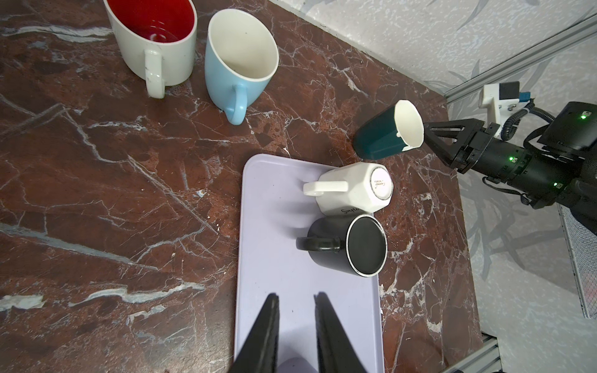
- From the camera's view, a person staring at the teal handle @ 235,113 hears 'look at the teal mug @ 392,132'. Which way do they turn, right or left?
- right
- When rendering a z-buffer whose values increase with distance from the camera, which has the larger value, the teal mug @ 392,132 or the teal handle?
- the teal mug
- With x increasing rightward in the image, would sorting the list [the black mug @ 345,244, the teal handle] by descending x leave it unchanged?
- yes
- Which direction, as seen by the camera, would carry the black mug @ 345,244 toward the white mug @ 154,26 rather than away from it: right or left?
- left
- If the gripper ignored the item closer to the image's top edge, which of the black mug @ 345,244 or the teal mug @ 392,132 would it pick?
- the black mug
